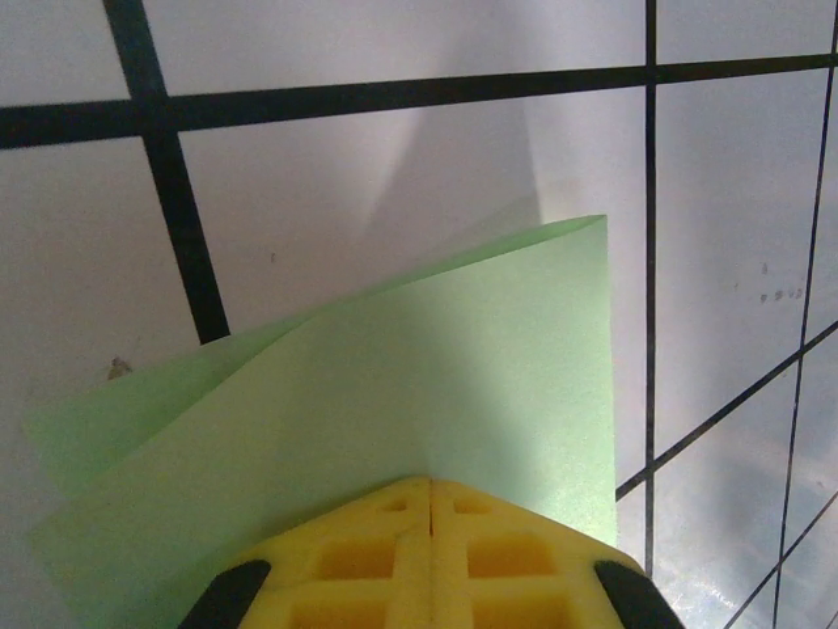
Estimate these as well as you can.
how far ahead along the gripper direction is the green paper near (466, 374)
Roughly 0.4 in.
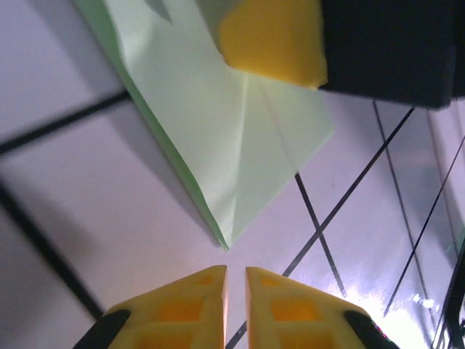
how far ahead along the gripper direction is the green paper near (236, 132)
Roughly 1.8 in.
